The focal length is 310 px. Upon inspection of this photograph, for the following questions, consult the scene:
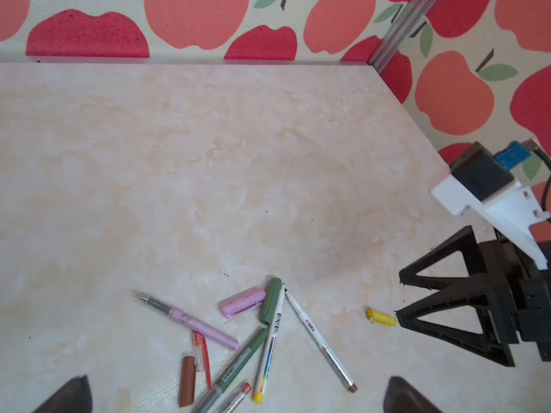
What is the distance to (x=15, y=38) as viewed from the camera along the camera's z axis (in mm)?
401

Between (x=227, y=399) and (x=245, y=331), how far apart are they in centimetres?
6.7

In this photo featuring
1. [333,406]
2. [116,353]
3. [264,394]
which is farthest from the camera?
[333,406]

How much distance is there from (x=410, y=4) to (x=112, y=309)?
86.8 centimetres

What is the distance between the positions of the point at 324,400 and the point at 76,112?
460mm

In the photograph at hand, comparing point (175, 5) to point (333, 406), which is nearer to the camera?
point (333, 406)

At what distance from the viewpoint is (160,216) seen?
0.372 metres

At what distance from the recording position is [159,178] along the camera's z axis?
39.9 centimetres

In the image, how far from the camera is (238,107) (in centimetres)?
53.7

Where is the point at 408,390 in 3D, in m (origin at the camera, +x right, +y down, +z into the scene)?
(0.035, 0.047, 0.088)

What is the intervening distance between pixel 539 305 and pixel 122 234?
1.230ft

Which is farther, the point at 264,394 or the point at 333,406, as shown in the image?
the point at 333,406

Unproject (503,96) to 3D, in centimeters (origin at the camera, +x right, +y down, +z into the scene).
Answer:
(45.7, -20.8, 70.0)

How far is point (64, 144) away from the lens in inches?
14.21

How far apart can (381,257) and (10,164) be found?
51.7 centimetres

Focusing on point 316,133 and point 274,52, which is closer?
point 316,133

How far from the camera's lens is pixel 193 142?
45.5 centimetres

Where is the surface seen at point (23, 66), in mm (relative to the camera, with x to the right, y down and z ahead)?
(-349, -181, 388)

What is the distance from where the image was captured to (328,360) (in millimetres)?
378

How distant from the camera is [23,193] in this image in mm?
311

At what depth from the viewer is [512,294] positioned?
23.7cm

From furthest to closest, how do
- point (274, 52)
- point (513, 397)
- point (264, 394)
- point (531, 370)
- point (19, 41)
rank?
point (274, 52), point (531, 370), point (513, 397), point (19, 41), point (264, 394)

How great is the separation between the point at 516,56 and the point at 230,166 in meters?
0.613
